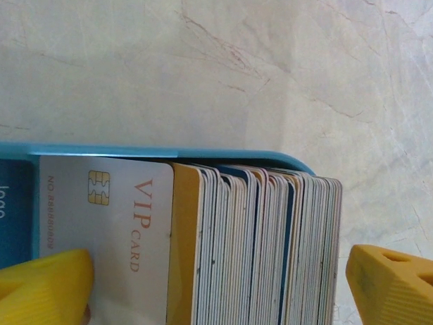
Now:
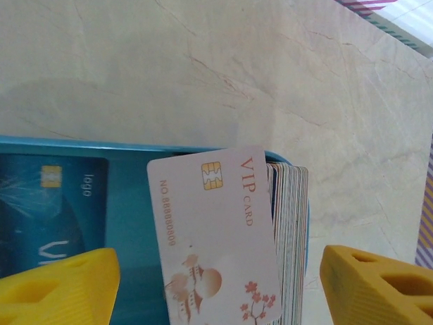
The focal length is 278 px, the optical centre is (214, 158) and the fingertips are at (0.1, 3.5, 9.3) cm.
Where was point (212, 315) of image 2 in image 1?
out of view
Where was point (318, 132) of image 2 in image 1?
[349, 125]
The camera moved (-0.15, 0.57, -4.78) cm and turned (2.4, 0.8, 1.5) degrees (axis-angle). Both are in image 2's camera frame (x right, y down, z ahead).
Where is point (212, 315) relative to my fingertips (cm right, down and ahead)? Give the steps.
Match in image 1: out of view, so can't triangulate
Estimated depth ≈ 12.0 cm
Right of the camera = (x − centre x) × depth / focal length = (212 − 214) × 12.0 / 278 = -0.1 cm
Down from the camera = (y − centre y) × depth / focal length = (315 − 158) × 12.0 / 278 = 6.8 cm
Offset = (right, down, depth) − fingertips = (-0.1, 6.8, 12.0) − (0.1, 3.5, 9.3) = (-0.2, 3.3, 2.7) cm
Between the fingers? no
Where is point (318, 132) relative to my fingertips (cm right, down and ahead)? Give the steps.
Match in image 1: (349, 125)
Lens distortion: small
Without the rotation = (349, 125) rotated by (-2.4, -0.8, -1.5) degrees = (343, 134)
Disparity in x = 343 − 318 = 25 px
Pixels from centre = 343 − 214 = 129 px
Depth = (focal length × move right − pixels from centre × move ahead) / disparity = (278 × (-0.15) − 129 × (-4.78)) / 25 = (-41.7 − (-616.62)) / 25 = 574.92 / 25 = 23.0 cm
Right of the camera = (x − centre x) × depth / focal length = (318 − 214) × 23.0 / 278 = 8.6 cm
Down from the camera = (y − centre y) × depth / focal length = (132 − 158) × 23.0 / 278 = -2.2 cm
Offset = (right, down, depth) − fingertips = (8.6, -2.2, 23.0) − (0.1, 3.5, 9.3) = (8.5, -5.7, 13.7) cm
Between the fingers? no
